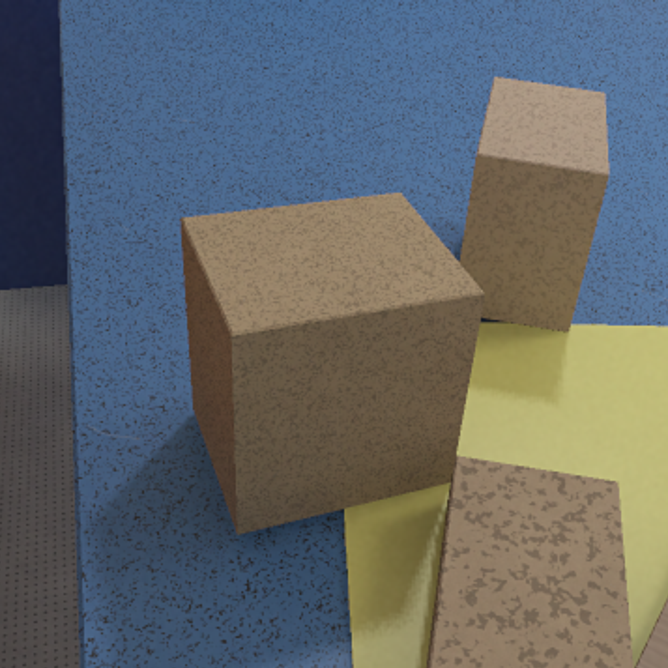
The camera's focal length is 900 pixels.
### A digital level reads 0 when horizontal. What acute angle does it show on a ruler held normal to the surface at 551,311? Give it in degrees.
Approximately 0 degrees

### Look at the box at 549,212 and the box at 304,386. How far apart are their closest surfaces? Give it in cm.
Approximately 6.5 cm

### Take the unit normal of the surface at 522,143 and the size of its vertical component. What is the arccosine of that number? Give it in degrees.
Approximately 0 degrees

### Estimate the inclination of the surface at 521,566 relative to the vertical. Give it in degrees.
Approximately 90 degrees

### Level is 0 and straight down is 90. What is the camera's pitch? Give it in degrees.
Approximately 36 degrees

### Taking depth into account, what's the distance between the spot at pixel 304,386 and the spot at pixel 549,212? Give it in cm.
Approximately 18.1 cm

